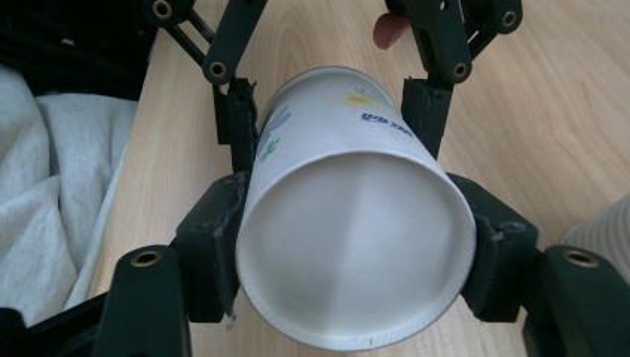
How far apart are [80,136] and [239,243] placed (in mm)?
250

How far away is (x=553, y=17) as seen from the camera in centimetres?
29.6

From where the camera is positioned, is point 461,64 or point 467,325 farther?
point 467,325

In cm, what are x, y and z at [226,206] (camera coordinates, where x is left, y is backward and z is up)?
(2.1, -7.8, -0.7)

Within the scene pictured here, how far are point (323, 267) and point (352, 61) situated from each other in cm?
23.6

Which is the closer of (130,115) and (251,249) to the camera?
(251,249)

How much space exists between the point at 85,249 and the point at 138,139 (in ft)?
0.28

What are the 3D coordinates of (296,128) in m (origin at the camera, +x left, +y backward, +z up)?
(0.004, -0.079, 0.012)

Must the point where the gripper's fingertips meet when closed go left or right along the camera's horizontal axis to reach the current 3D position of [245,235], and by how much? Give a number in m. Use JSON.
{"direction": "left", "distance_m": 0.024}

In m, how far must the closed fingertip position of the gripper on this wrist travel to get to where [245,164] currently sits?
0.04

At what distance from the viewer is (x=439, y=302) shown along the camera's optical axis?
0.08m

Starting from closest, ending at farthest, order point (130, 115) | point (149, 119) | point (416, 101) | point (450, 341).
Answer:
point (416, 101), point (450, 341), point (149, 119), point (130, 115)

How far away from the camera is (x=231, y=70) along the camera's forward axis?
10.7cm

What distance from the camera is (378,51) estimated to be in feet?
0.92

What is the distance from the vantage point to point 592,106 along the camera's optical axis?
0.24m

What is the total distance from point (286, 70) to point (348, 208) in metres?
0.23

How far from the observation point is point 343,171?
6.7 cm

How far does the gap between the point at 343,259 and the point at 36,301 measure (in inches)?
7.51

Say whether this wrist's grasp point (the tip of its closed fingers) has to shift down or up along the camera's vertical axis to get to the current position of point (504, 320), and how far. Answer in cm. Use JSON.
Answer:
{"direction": "down", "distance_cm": 2.5}

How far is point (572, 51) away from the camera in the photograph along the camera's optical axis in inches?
10.64

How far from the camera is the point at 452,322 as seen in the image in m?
0.17

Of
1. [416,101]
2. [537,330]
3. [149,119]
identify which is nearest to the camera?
[537,330]

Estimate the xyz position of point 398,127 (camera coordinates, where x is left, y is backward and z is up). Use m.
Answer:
(-0.021, -0.078, 0.013)

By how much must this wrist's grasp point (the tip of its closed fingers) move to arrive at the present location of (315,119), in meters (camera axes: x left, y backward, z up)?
(0.008, 0.034, 0.023)

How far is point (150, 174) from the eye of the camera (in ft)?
0.74

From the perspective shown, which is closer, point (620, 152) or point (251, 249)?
point (251, 249)

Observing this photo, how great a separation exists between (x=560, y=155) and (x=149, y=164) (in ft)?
0.94
